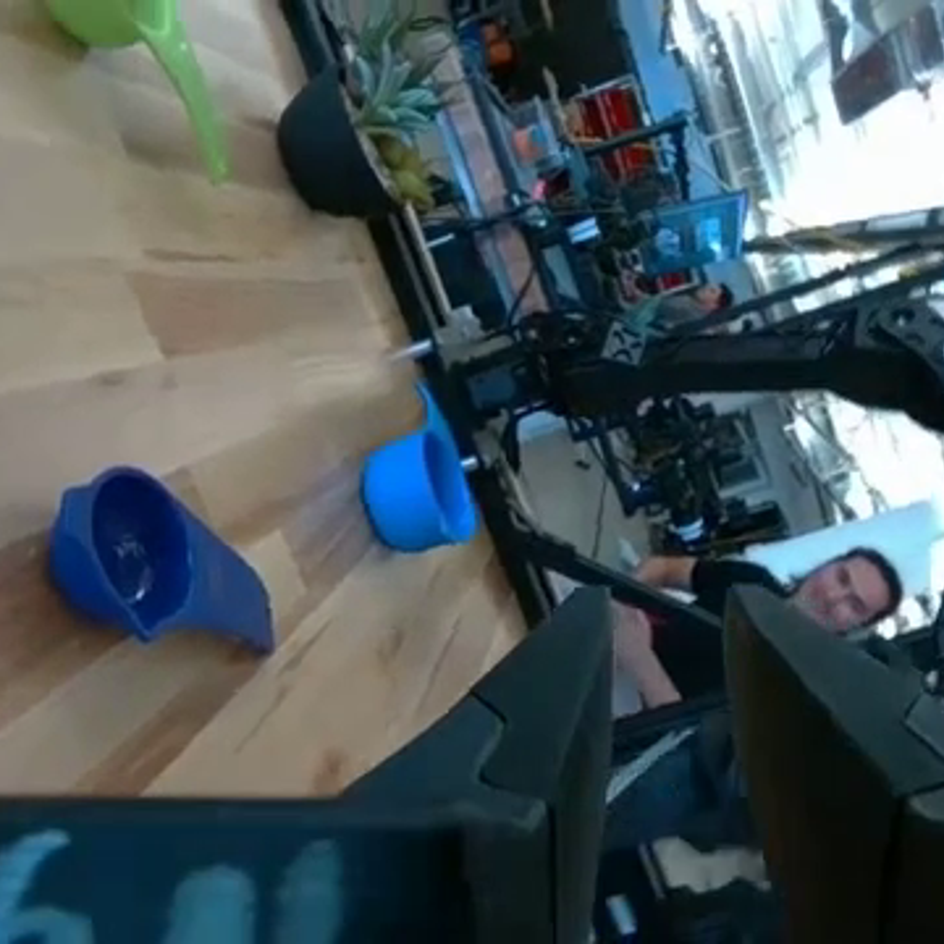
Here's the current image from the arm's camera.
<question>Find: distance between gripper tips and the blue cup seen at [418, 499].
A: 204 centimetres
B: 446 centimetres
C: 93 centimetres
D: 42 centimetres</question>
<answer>D: 42 centimetres</answer>
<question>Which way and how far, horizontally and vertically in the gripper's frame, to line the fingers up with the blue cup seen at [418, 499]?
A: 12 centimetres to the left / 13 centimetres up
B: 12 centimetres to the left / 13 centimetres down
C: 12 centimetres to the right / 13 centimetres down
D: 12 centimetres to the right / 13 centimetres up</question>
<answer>B: 12 centimetres to the left / 13 centimetres down</answer>
